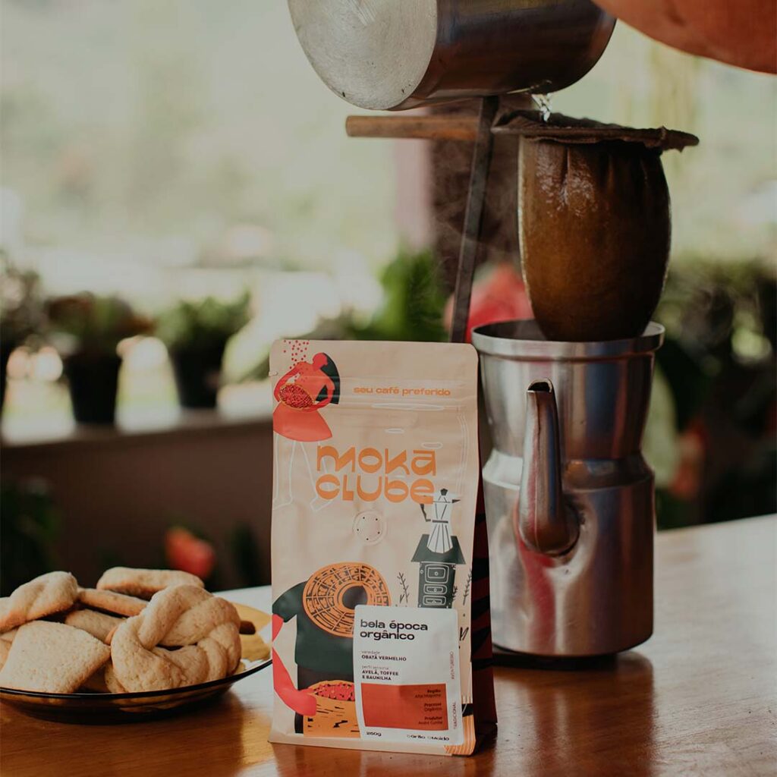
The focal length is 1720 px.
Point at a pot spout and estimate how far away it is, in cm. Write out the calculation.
Pixel: (544, 479)
Edge pixels: (538, 381), (548, 555)
Apparent size = √((548 − 538)² + (555 − 381)²) = 174 px
Real size ≈ 9.6 cm
Distance = focal length × real size / apparent size = 1720 × 9.6 / 174 = 94.9 cm
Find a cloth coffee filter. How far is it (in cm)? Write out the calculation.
Pixel: (591, 222)
Edge pixels: (583, 120), (602, 338)
Apparent size = √((602 − 583)² + (338 − 120)²) = 219 px
Real size ≈ 12.4 cm
Distance = focal length × real size / apparent size = 1720 × 12.4 / 219 = 97.4 cm
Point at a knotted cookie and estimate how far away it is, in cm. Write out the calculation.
Pixel: (181, 632)
Edge pixels: (106, 677), (238, 618)
Apparent size = √((238 − 106)² + (677 − 618)²) = 145 px
Real size ≈ 7.8 cm
Distance = focal length × real size / apparent size = 1720 × 7.8 / 145 = 92.5 cm
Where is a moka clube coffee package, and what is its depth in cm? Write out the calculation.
Pixel: (379, 548)
Edge pixels: (369, 344), (388, 747)
Apparent size = √((388 − 369)² + (747 − 344)²) = 403 px
Real size ≈ 21.1 cm
Distance = focal length × real size / apparent size = 1720 × 21.1 / 403 = 90.1 cm
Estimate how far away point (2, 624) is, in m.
0.93
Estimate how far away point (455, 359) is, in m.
0.89
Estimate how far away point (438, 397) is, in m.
0.89
